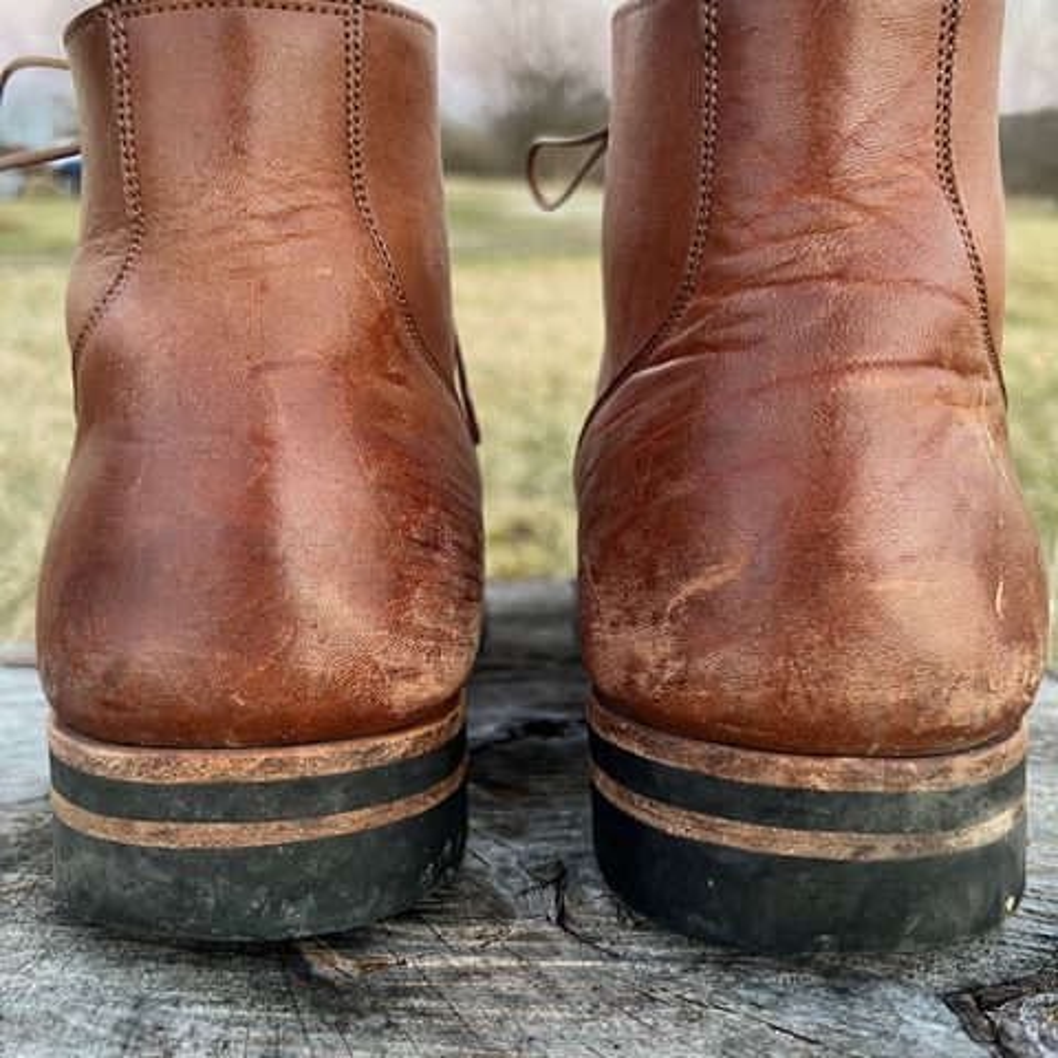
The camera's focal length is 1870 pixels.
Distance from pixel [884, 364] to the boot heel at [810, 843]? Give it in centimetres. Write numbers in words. Seven centimetres.
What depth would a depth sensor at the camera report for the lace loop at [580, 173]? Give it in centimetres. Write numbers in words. Forty centimetres.
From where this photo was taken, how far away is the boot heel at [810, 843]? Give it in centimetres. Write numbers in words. Twenty-eight centimetres.
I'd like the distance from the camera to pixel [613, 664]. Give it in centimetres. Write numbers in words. Thirty centimetres.
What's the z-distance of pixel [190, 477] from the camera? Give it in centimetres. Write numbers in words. Twenty-nine centimetres.
